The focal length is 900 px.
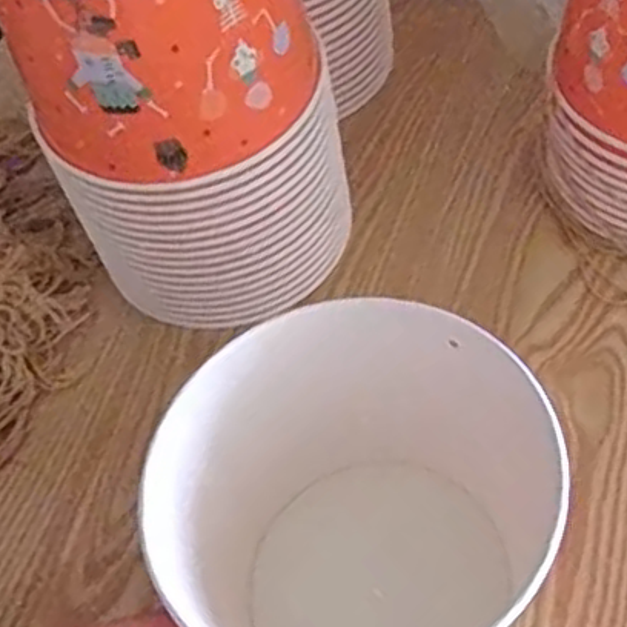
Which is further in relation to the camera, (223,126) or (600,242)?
(600,242)

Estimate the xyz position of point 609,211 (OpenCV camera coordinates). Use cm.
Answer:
(18.3, -6.4, 54.0)

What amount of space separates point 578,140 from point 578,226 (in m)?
0.066

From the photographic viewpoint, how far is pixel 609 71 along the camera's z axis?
18.63 inches

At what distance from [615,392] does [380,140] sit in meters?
0.250

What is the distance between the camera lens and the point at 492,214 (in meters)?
0.589

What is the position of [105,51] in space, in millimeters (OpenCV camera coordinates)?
(-90, -115, 406)

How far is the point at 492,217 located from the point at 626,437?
7.01 inches

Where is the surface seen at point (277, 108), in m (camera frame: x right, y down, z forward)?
(-0.018, -0.105, 0.462)

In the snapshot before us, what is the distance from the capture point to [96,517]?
1.684ft

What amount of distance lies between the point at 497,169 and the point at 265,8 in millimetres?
237

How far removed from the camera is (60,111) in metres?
0.441

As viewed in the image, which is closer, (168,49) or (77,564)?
(168,49)

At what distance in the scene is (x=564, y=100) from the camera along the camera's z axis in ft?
1.682

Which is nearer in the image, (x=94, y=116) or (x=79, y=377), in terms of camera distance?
(x=94, y=116)

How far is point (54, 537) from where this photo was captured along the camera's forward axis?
1.661 ft

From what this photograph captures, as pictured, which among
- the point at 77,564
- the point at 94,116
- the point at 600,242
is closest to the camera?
the point at 94,116

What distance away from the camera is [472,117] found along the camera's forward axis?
0.638 m

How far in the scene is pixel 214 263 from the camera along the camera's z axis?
1.809 feet

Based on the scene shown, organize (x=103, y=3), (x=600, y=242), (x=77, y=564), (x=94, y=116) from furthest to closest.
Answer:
(x=600, y=242), (x=77, y=564), (x=94, y=116), (x=103, y=3)

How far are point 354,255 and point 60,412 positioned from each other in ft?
0.663

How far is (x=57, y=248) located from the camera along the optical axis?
609mm

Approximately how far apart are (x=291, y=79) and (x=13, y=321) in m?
0.232
